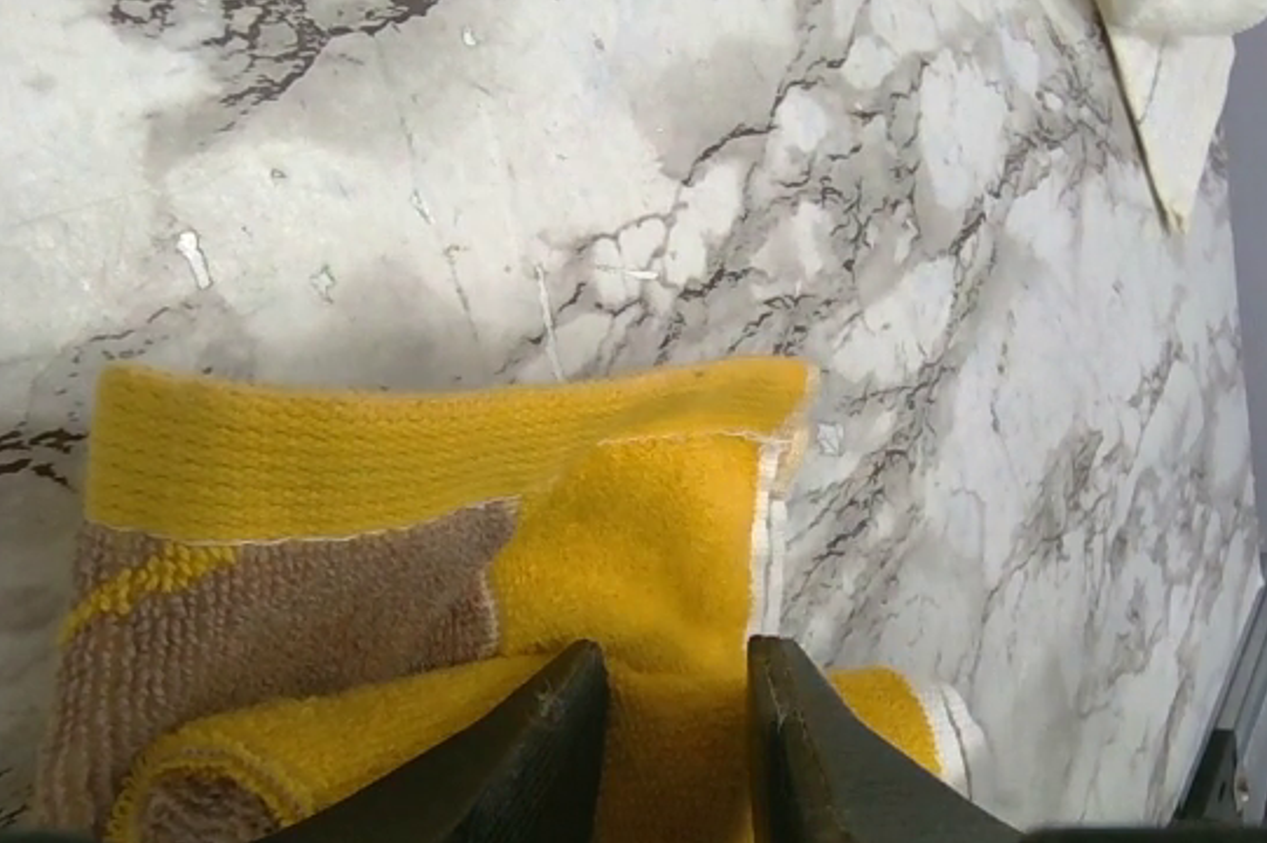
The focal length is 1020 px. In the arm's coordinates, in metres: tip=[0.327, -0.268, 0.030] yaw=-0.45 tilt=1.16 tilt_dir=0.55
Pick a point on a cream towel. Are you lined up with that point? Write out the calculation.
Cream towel: pixel (1179, 15)
Where the gripper would land if lowered vertically: (669, 658)
Offset right in the picture ≈ 0.317 m
Offset up in the picture ≈ 0.227 m
Picture right, in the arm's axes = (cos(yaw), sin(yaw)) = (cos(-0.45), sin(-0.45)) = (0.900, -0.435)
Picture up, in the arm's axes = (-sin(yaw), cos(yaw)) = (0.435, 0.900)
Move = offset right × picture right + offset up × picture up = 0.317 × (0.900, -0.435) + 0.227 × (0.435, 0.900) = (0.384, 0.066) m
Target = tip + move = (0.327, -0.268) + (0.384, 0.066) = (0.711, -0.202) m
Distance to move = √(0.384² + 0.066²) = 0.390 m
Lined up (within 0.02 m)? 0.390 ≥ 0.02, so no
